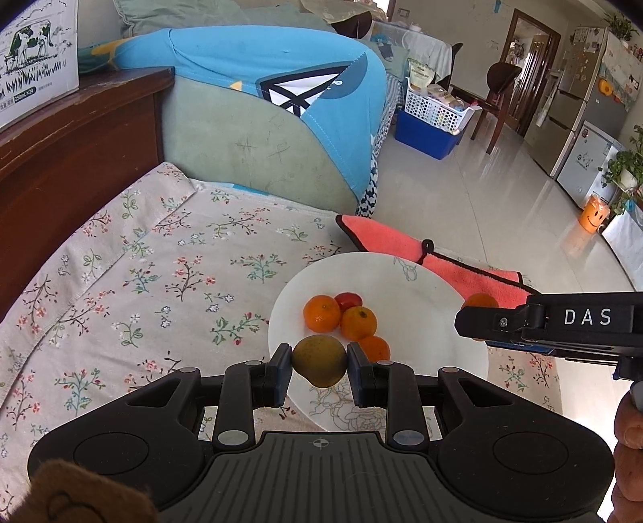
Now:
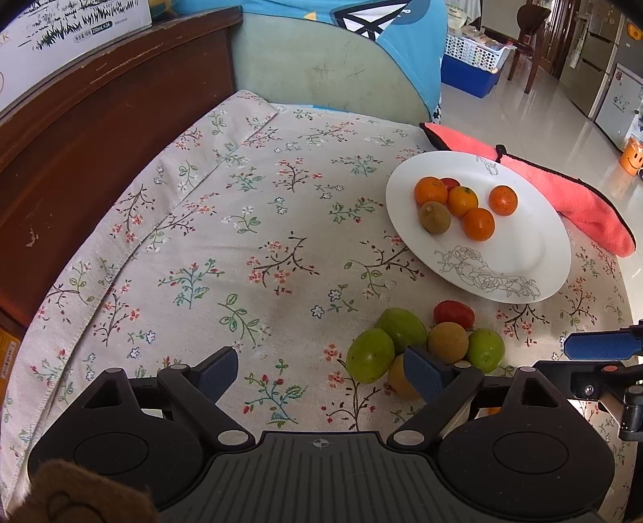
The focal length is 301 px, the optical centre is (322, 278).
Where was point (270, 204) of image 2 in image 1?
[156, 314]
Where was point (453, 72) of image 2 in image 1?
[413, 132]
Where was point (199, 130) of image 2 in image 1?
[109, 214]
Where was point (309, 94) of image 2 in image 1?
[231, 171]
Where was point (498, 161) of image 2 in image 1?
[421, 262]
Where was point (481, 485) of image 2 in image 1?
on the gripper
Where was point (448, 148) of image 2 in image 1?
[364, 248]
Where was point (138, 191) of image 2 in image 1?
[43, 282]
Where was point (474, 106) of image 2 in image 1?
[431, 168]
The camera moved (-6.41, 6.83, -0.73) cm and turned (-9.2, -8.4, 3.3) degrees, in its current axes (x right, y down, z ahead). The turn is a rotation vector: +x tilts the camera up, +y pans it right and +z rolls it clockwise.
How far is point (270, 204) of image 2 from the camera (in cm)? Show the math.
In image 1: (156, 314)
Lens distortion: too large to triangulate
Estimated depth ≈ 27.3 cm
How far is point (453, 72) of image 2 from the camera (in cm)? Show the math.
In image 1: (413, 132)
Lens distortion: too large to triangulate
Estimated depth ≈ 130.3 cm
